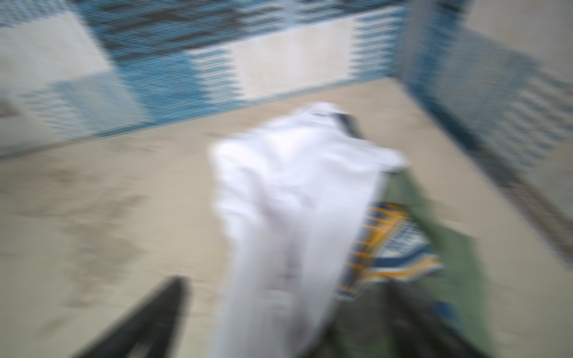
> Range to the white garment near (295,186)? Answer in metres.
0.210 m
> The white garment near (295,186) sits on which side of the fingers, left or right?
right
